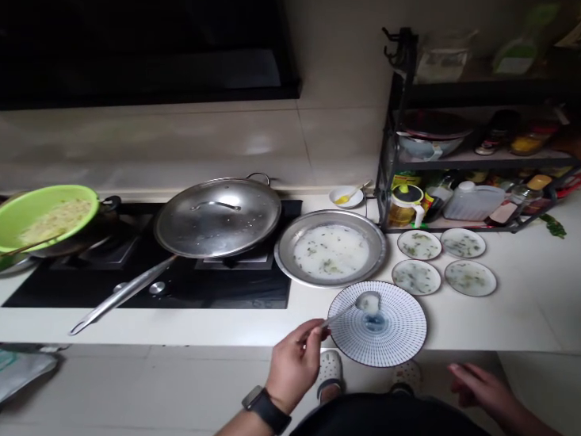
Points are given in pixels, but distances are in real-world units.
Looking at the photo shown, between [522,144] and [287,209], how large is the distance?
0.677 metres

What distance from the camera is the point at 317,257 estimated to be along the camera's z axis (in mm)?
702

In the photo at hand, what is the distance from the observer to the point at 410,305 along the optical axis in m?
0.517

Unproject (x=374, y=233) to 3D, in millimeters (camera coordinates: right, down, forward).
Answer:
(234, 56, 651)

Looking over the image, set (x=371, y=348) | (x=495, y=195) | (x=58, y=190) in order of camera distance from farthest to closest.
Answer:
(x=58, y=190), (x=495, y=195), (x=371, y=348)

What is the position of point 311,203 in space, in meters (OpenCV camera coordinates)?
(0.074, -0.066, 0.835)

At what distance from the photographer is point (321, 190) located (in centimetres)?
83.3

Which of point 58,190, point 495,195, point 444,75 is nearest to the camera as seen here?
point 444,75

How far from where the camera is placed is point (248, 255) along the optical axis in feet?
2.556

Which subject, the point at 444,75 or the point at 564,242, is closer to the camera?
the point at 444,75

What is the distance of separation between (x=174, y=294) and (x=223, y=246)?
1.229ft

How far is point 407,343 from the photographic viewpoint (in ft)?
1.560

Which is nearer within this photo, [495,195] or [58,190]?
[495,195]

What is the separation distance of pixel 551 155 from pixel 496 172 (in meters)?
0.158

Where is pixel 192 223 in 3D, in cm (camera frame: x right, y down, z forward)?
(-23.6, 1.5, 66.1)

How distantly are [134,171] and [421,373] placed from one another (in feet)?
5.715

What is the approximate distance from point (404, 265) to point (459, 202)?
0.275 m

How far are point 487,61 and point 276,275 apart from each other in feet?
2.558

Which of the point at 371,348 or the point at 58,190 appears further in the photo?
the point at 58,190

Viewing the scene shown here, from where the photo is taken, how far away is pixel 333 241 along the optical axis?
721 millimetres

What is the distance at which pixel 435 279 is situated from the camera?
0.560 metres

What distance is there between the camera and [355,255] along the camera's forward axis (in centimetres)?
67.7

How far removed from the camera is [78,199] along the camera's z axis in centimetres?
85.6
